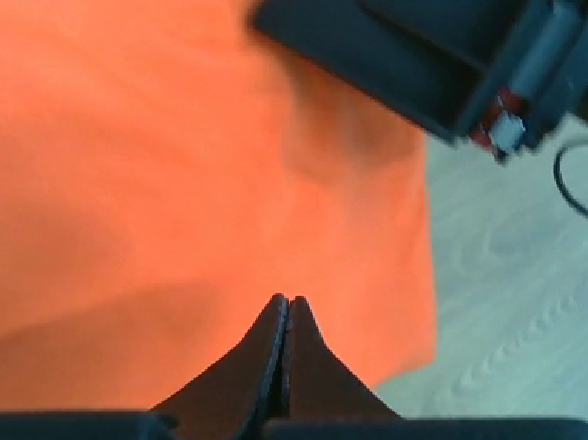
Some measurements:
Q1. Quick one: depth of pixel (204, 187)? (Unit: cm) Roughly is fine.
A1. 21

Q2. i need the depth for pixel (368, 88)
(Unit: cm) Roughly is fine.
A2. 20

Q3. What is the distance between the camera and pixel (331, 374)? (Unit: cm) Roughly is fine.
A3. 9

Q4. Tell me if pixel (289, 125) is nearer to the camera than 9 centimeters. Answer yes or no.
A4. No

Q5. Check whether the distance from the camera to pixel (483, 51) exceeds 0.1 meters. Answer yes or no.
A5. Yes

